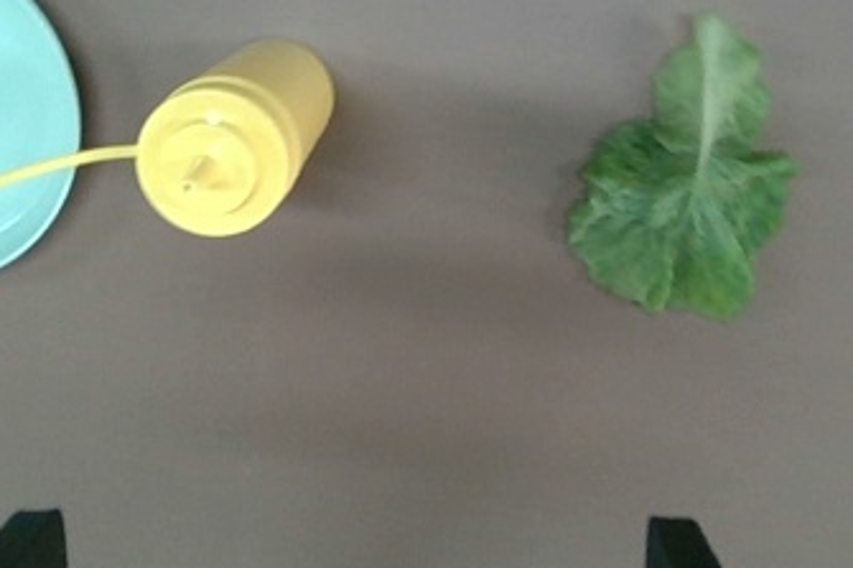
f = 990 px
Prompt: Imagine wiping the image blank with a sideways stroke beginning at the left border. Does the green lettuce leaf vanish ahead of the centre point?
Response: no

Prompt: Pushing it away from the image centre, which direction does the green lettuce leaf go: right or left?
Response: right

